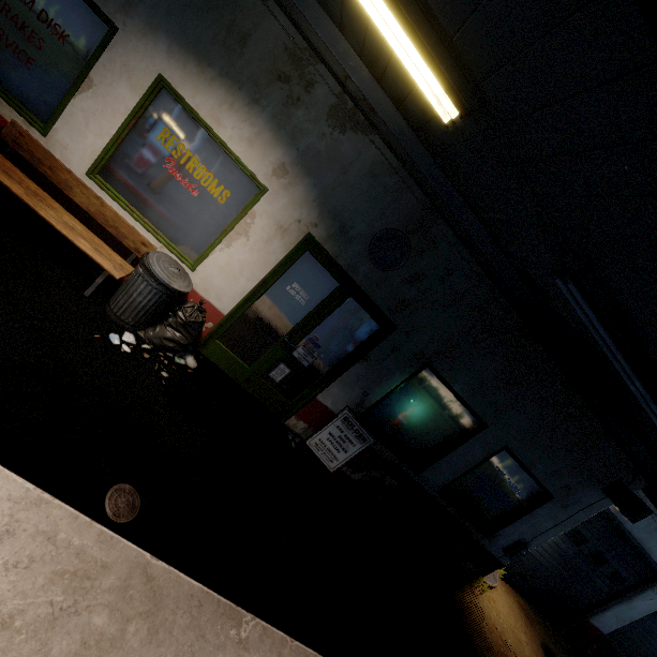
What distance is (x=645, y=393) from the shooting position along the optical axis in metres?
3.38

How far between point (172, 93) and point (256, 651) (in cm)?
582

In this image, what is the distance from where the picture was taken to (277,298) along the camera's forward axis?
5.20m

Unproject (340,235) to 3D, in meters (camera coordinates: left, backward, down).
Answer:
(-0.16, -4.78, -1.29)

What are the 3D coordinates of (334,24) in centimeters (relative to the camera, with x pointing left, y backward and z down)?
(-7, -379, -331)

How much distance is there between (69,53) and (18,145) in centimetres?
124

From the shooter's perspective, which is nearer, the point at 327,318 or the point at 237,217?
the point at 237,217

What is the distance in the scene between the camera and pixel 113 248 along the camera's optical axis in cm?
484

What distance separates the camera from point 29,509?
2342 mm

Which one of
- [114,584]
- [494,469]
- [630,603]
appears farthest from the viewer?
[630,603]

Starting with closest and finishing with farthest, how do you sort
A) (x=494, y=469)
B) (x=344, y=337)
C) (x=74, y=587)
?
1. (x=74, y=587)
2. (x=344, y=337)
3. (x=494, y=469)

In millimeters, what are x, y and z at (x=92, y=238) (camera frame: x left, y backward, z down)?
(3058, -4515, -1165)

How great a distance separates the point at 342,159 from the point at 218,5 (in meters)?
2.07

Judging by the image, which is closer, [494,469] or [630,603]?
[494,469]

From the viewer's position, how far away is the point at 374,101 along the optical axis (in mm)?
4052

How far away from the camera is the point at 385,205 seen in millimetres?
4645

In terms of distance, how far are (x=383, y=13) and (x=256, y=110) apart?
2.36 metres

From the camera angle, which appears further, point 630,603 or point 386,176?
point 630,603

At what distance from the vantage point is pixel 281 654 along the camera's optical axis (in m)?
2.94

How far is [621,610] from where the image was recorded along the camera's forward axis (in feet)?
30.2

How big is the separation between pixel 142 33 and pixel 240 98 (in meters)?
1.22

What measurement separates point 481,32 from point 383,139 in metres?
2.38

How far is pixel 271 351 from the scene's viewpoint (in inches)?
216
